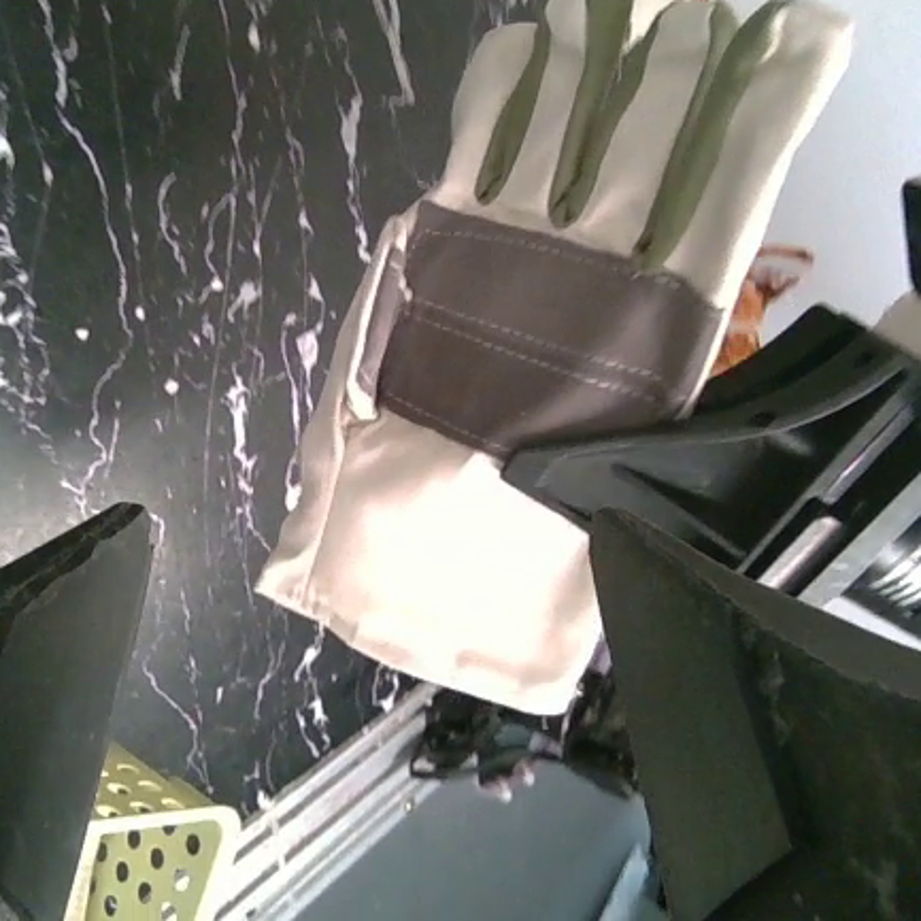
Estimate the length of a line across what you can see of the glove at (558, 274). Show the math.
Physical span: about 23.1 cm
Endpoints: (391, 664), (677, 0)
Span in the image = sqrt((677 - 391)^2 + (664 - 0)^2) = 723 px
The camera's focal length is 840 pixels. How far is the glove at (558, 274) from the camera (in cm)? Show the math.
Distance from the camera = focal length * physical span / span in the image = 840 * 23.1 / 723 = 26.8 cm
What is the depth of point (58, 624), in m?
0.106
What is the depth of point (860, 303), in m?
0.684
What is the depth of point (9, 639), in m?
0.092
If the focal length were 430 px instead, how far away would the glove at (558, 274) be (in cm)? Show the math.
Distance from the camera = focal length * physical span / span in the image = 430 * 23.1 / 723 = 13.7 cm
